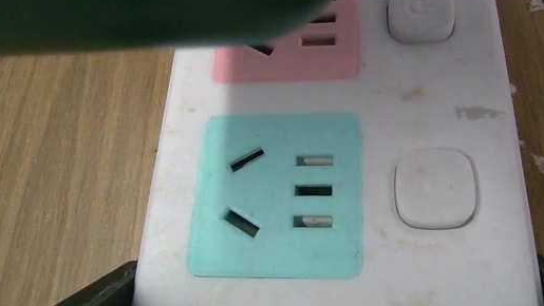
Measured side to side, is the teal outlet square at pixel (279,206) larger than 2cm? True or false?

True

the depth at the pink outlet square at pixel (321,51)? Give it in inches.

Around 3.7in

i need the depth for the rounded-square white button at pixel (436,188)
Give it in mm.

Around 79mm

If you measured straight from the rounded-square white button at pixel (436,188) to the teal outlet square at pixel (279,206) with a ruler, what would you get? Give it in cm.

Around 3.1cm

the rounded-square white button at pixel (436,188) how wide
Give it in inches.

Around 0.6in

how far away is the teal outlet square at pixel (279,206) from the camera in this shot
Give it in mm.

Around 81mm

